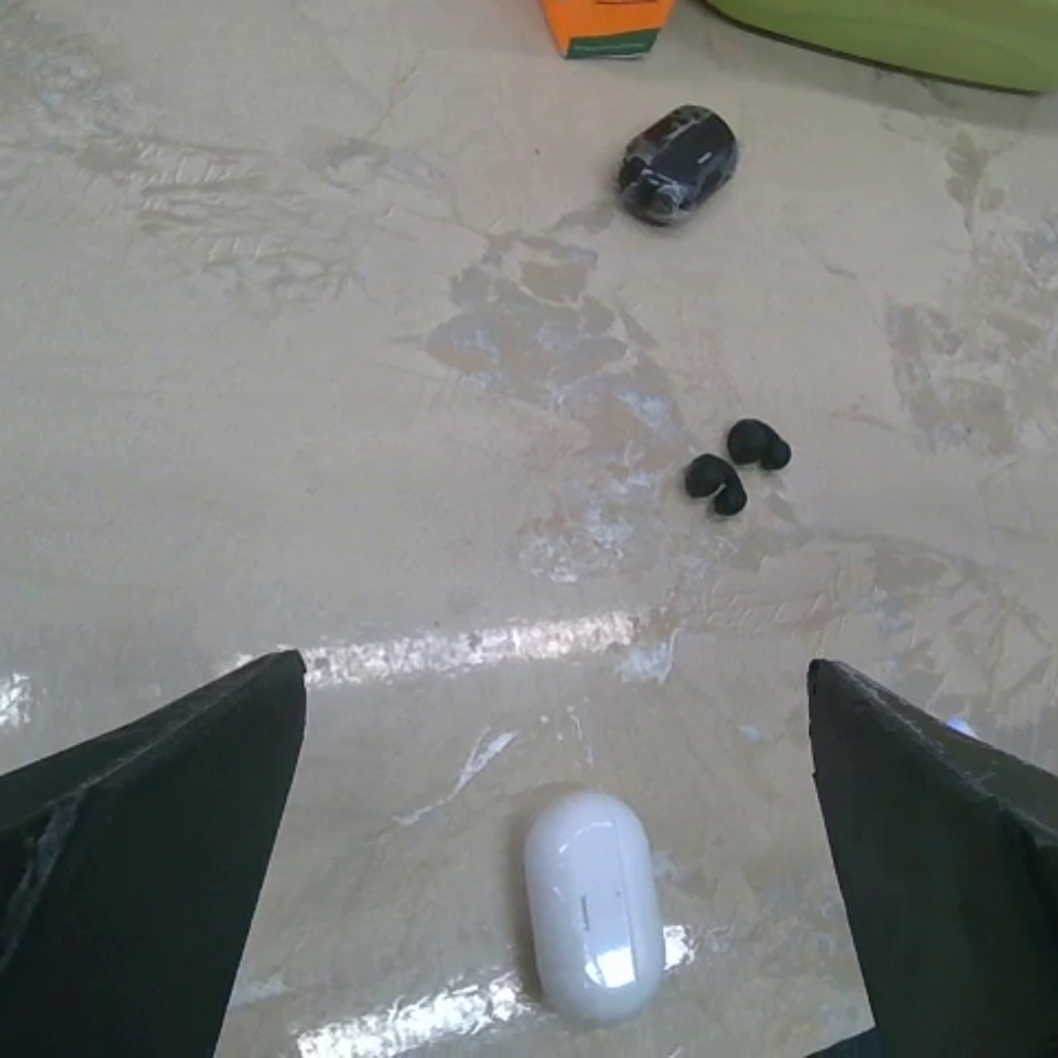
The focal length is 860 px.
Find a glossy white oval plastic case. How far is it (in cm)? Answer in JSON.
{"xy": [591, 904], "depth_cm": 25.2}
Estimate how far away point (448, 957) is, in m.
0.253
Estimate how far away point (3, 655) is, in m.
0.232
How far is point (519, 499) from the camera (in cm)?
30.9
